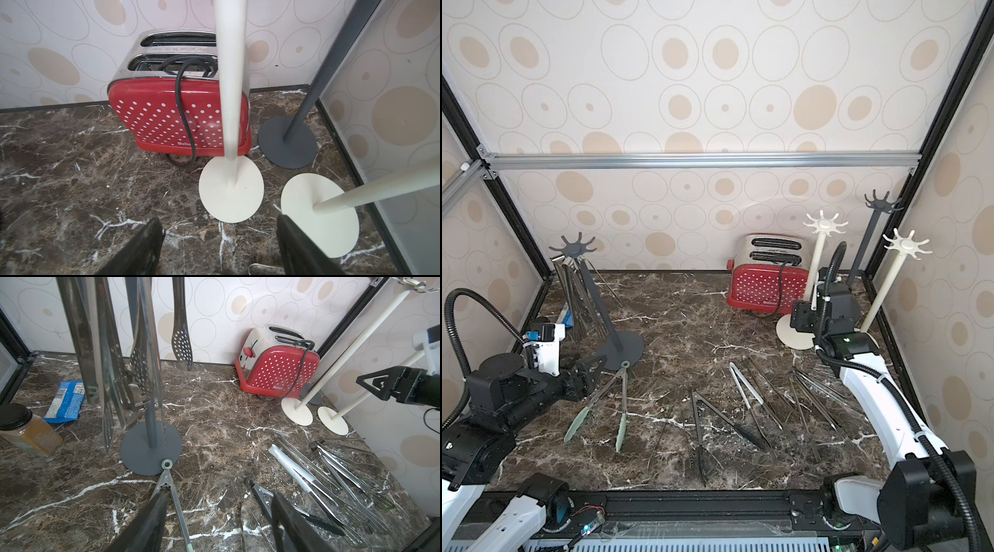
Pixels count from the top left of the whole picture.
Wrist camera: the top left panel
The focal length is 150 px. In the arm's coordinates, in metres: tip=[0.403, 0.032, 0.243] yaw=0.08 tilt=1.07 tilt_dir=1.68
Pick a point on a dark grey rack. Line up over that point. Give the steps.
Dark grey rack: pixel (285, 147)
Spot straight below the gripper: (226, 241)
Offset right in the image ≈ 0.146 m
Offset up in the image ≈ 0.177 m
Image right, in the arm's axes = (cos(yaw), sin(yaw)) = (cos(0.08), sin(0.08)) = (0.997, 0.080)
Image up, in the arm's axes = (-sin(yaw), cos(yaw)) = (-0.080, 0.997)
Move = offset right × image right + offset up × image up = 0.146 × (0.997, 0.080) + 0.177 × (-0.080, 0.997) = (0.131, 0.188) m
Target = tip + move = (0.403, 0.032) + (0.131, 0.188) = (0.534, 0.220) m
Length of the move = √(0.131² + 0.188²) = 0.229 m
Lined up before moving (within 0.02 m)? 0.229 ≥ 0.02, so no
